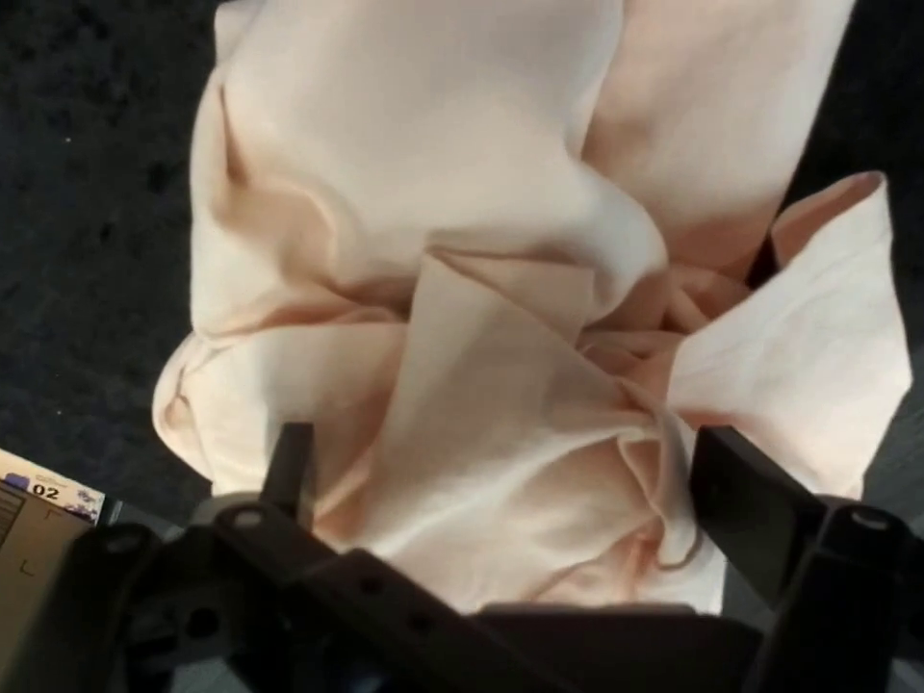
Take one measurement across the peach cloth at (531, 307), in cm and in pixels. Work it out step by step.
Physical span ≈ 18.8 cm
Endpoints: (190, 307), (897, 307)
Span in the image = 897 - 190 = 707 px
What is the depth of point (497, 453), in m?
0.157
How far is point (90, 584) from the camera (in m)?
0.097
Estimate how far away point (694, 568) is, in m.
0.161
